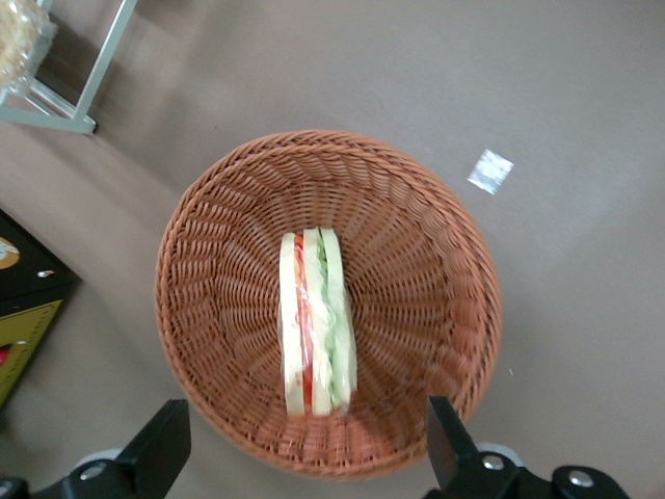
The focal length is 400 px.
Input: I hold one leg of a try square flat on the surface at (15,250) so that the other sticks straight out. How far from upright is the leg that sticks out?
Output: 88 degrees
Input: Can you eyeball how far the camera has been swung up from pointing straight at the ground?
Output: 15 degrees
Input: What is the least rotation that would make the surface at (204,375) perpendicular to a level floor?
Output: 32 degrees
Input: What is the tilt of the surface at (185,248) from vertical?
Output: 31 degrees
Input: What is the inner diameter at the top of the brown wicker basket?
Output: 275 millimeters
